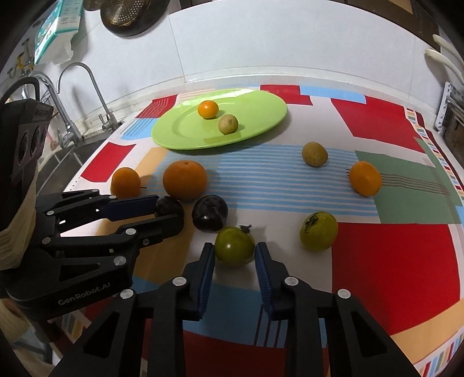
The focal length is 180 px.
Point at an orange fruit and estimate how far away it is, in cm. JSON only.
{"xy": [184, 178], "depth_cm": 14.6}
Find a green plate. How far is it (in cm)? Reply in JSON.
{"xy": [258, 110], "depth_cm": 25.9}
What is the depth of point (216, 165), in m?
0.197
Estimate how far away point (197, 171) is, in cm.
15.3
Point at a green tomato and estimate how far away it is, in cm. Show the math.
Location: (234, 244)
Edges: (233, 226), (235, 266)
Size in the image = sqrt((235 - 233)^2 + (266 - 226)^2) = 40 px
Real size ≈ 2.6 cm
Distance from the camera = focal length * real size / size in the image = 180 * 2.6 / 40 = 11.7 cm
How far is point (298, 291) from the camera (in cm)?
6.8
